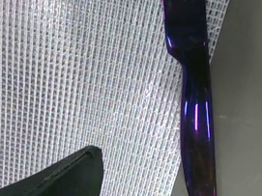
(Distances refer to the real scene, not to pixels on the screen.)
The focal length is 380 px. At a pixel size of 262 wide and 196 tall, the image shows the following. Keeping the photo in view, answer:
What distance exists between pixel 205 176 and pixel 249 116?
40 millimetres

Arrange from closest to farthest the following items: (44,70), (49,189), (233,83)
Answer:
(49,189), (233,83), (44,70)

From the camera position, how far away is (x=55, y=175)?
4.57 inches

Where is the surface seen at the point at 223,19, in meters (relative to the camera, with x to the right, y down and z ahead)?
(0.042, -0.035, 0.167)

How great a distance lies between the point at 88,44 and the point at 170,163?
0.074 m

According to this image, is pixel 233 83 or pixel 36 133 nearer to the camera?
pixel 233 83

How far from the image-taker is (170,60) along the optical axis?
7.03 inches

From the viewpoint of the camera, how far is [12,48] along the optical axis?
0.641 feet

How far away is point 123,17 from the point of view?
17.6 centimetres

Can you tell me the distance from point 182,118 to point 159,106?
0.043ft

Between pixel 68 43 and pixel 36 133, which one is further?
pixel 36 133

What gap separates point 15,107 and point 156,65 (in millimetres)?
80

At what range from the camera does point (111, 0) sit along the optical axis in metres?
0.174

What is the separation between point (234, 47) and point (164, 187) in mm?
87

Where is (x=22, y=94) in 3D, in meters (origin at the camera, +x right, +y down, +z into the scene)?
(-0.054, -0.002, 0.205)

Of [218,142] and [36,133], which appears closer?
[218,142]

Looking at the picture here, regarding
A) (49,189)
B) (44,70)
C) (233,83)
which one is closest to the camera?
(49,189)

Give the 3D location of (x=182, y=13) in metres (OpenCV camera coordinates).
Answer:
(0.023, -0.037, 0.165)

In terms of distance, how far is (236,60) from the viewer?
17.2 centimetres

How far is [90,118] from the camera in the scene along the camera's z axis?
7.93 inches

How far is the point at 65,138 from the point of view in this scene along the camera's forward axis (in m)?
0.210

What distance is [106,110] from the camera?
198 millimetres

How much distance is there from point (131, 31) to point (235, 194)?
103 mm
